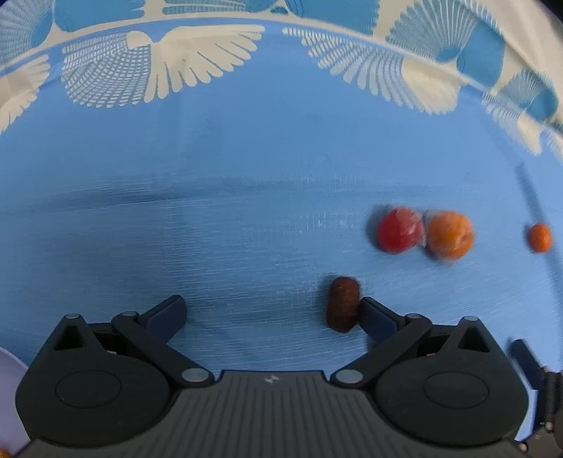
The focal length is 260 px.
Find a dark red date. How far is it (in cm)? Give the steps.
Pixel: (343, 309)
Edges: (339, 332), (347, 276)
Apparent size = sqrt((347 - 339)**2 + (332 - 276)**2) = 57 px
True size ~ 3.3 cm
Distance = focal length * true size / apparent size = 260 * 3.3 / 57 = 15.1 cm
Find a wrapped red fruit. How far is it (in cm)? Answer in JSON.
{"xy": [399, 230], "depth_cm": 15.6}
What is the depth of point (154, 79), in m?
0.207
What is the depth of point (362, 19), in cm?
24.6
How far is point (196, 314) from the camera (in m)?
0.141
